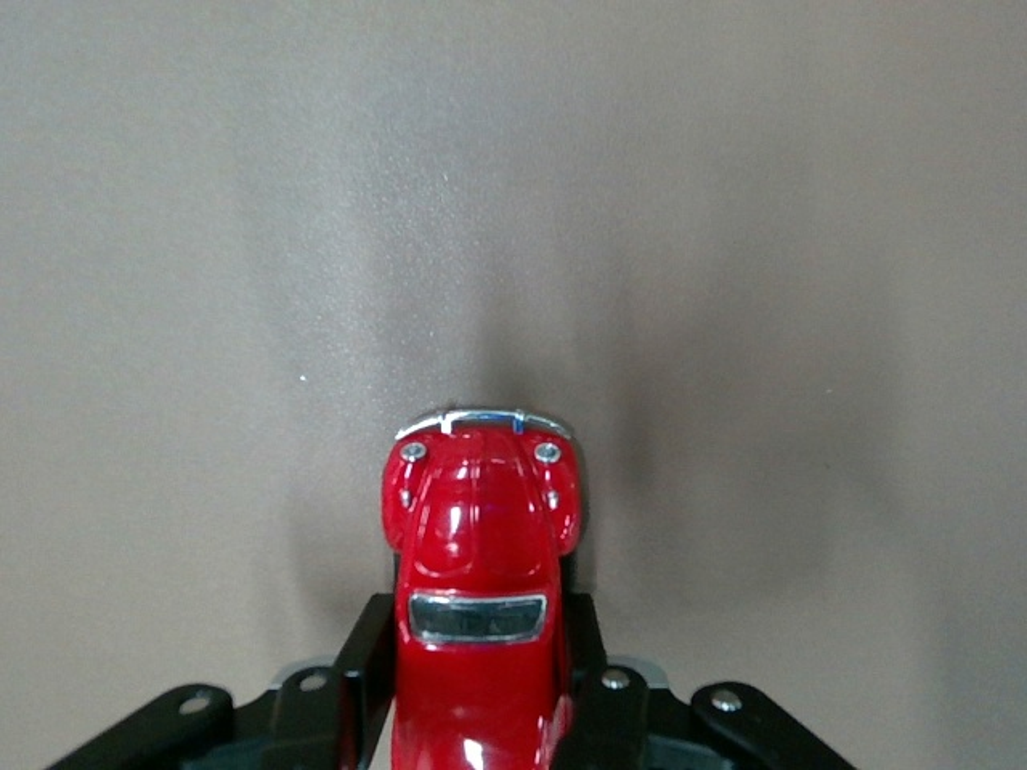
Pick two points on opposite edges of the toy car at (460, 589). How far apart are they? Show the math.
Actual size ≈ 3.6 cm
Endpoints: (395, 589), (562, 589)
Size in pixels = 562 - 395 = 167 px
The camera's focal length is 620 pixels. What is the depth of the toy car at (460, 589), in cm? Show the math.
Depth = focal length · actual size / size in pixels = 620 · 3.6 / 167 = 13.4 cm
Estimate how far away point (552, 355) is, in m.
0.156
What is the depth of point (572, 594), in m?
0.157
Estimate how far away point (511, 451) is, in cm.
13.6
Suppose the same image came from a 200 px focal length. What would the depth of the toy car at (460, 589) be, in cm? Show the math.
Depth = focal length · actual size / size in pixels = 200 · 3.6 / 167 = 4.3 cm
